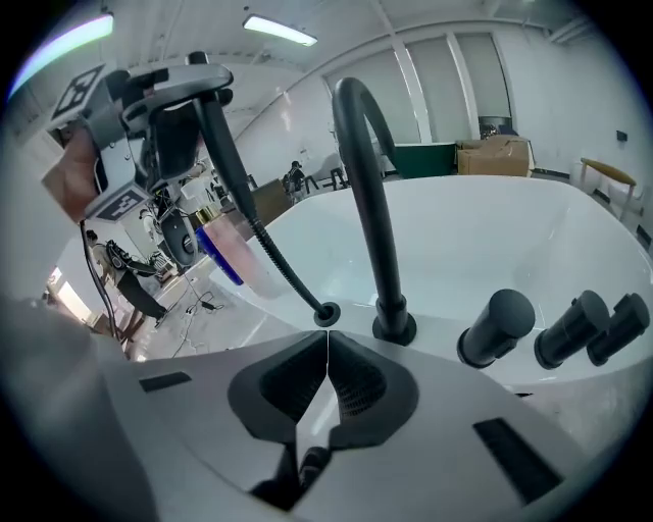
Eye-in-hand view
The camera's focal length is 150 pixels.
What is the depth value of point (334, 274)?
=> 974 mm
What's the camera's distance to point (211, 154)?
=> 113 mm
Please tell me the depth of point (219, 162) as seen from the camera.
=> 118 mm
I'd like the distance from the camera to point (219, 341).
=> 1020 mm
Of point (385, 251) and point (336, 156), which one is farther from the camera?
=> point (336, 156)
